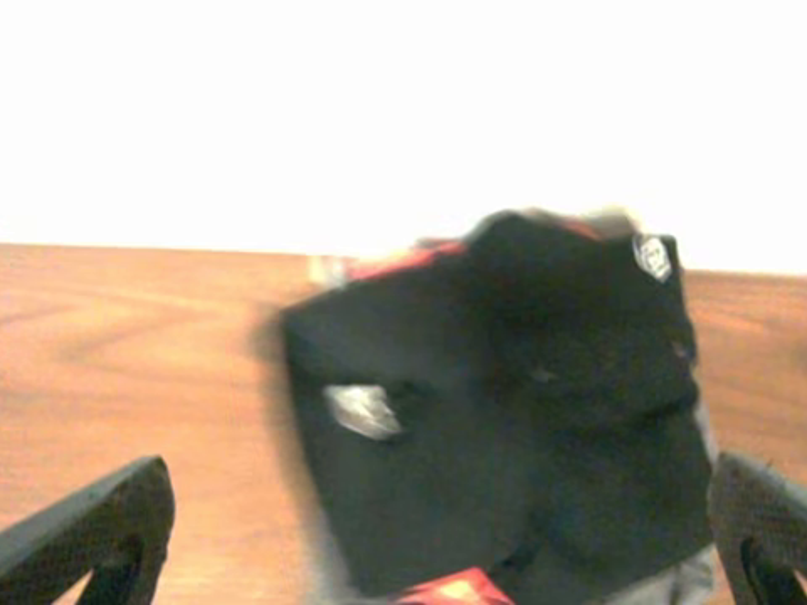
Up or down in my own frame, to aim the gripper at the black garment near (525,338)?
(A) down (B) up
(A) down
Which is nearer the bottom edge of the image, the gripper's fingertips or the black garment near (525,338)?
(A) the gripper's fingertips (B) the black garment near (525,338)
(A) the gripper's fingertips
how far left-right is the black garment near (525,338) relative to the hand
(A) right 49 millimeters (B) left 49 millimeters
(A) right 49 millimeters
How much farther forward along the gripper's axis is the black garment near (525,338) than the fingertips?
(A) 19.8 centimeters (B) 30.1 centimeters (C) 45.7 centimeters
(A) 19.8 centimeters
